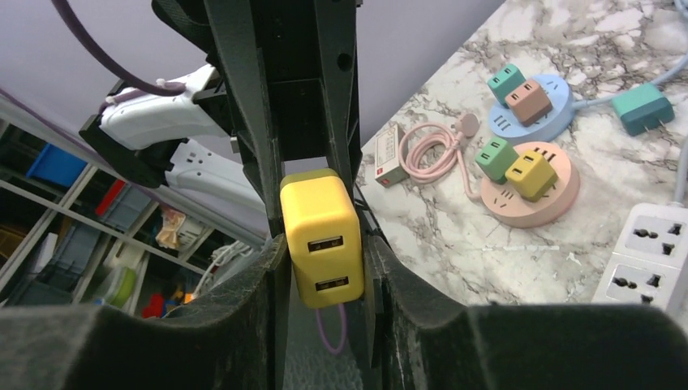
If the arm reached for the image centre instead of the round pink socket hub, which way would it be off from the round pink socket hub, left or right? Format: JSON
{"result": "left"}
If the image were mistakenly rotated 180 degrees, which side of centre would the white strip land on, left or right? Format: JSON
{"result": "left"}
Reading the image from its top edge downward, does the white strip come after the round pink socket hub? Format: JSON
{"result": "yes"}
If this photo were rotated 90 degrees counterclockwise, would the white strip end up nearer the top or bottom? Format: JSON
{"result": "top"}
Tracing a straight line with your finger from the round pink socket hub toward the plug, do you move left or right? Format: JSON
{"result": "left"}
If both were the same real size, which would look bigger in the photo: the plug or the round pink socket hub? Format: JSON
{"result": "the plug"}
